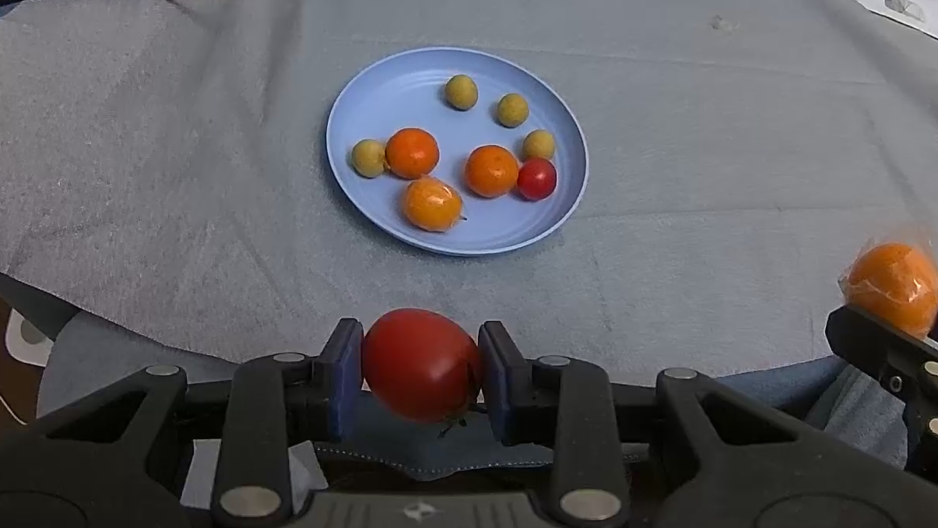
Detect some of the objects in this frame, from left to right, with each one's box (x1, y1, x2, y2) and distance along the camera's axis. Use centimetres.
light blue plate: [326, 48, 588, 256]; 47.1 cm
small yellow-green fruit: [351, 139, 386, 178]; 41.4 cm
small orange fruit: [385, 128, 439, 180]; 41.3 cm
small orange fruit: [401, 176, 462, 232]; 38.9 cm
small yellow-green fruit: [444, 74, 478, 111]; 46.5 cm
small orange fruit: [464, 146, 518, 198]; 41.0 cm
small yellow-green fruit: [497, 93, 529, 128]; 46.1 cm
small red tomato: [517, 158, 557, 201]; 41.6 cm
small yellow-green fruit: [521, 129, 555, 160]; 44.0 cm

